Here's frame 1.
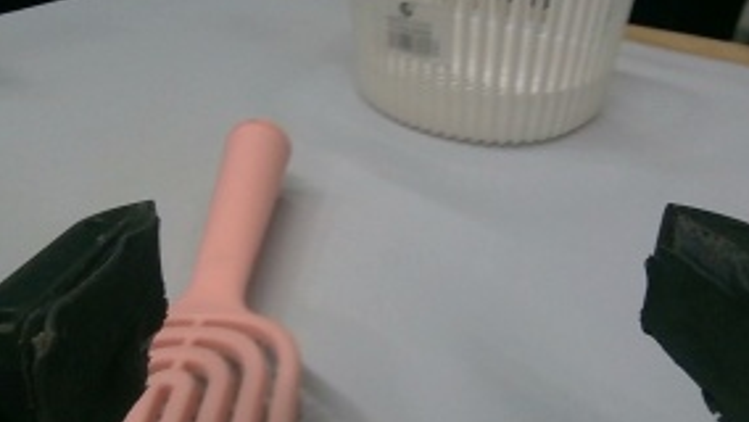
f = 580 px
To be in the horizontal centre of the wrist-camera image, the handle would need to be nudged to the right.
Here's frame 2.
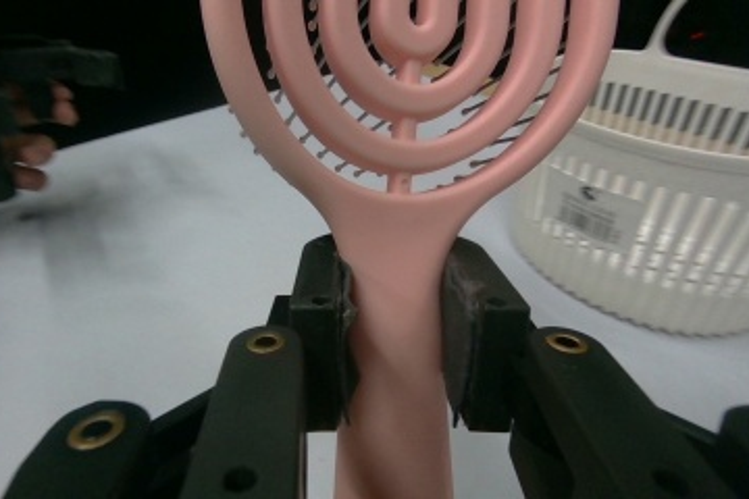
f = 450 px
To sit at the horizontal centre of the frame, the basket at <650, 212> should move left.
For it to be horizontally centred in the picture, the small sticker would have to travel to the left.
